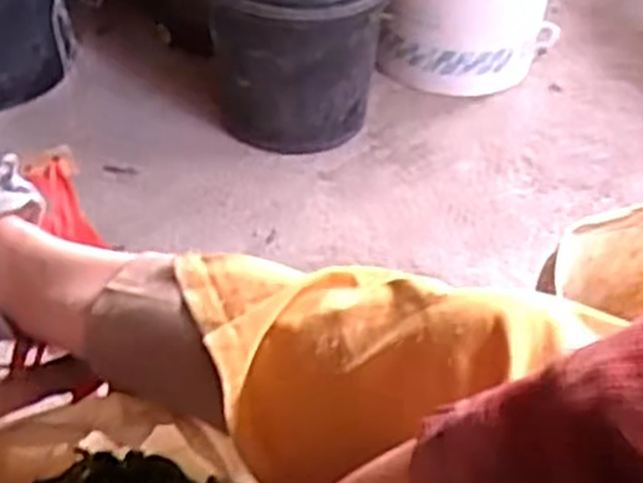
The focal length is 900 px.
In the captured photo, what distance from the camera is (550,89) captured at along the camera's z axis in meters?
1.468

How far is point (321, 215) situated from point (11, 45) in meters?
0.533

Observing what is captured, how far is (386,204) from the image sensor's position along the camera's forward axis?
1200 millimetres

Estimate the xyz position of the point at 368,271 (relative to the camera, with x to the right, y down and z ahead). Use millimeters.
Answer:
(31, 20, 582)

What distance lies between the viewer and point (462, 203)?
47.82 inches

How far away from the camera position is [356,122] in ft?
4.306

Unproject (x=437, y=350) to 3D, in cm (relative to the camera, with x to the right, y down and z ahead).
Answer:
(6.4, 6.1, 49.5)

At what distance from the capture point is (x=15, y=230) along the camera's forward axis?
0.671 metres

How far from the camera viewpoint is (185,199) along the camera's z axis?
1189 mm

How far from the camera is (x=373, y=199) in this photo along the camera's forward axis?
120.3 centimetres

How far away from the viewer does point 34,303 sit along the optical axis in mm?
644

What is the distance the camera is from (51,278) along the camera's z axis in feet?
2.112

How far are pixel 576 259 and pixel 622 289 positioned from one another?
64 mm

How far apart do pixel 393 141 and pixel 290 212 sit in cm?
22.6

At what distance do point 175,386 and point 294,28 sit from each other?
663mm

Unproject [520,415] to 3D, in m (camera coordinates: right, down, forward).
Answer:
(0.079, 0.069, 0.351)
